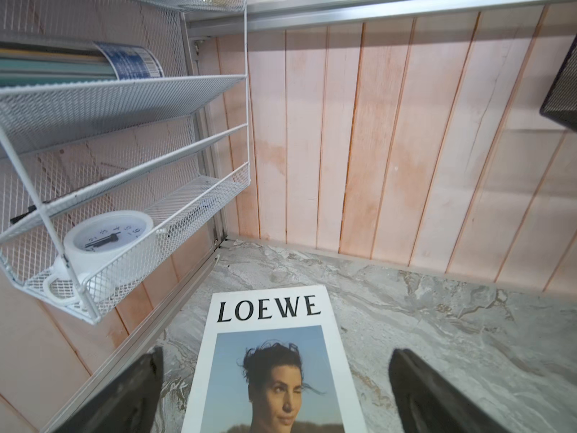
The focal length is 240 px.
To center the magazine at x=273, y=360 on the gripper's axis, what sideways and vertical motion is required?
left 0.3 cm, then down 16.5 cm
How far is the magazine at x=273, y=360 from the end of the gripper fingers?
around 20.2 cm
